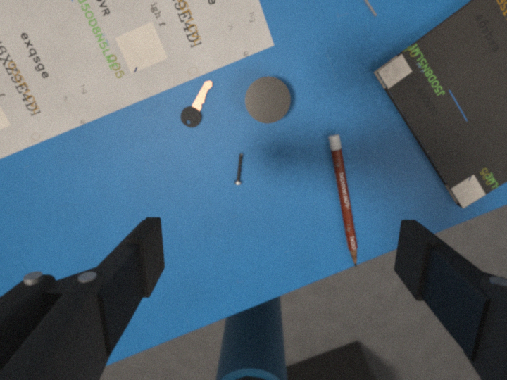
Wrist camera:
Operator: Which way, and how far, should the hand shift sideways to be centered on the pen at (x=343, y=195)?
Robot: right: 0.075m
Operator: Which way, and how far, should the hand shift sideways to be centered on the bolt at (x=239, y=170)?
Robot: left: 0.028m
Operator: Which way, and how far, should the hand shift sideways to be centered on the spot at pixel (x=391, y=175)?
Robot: right: 0.123m
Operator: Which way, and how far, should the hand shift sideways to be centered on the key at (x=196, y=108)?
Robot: left: 0.068m
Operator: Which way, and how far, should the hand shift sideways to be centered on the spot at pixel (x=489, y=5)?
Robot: right: 0.181m
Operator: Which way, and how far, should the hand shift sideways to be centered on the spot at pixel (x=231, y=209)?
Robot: left: 0.037m
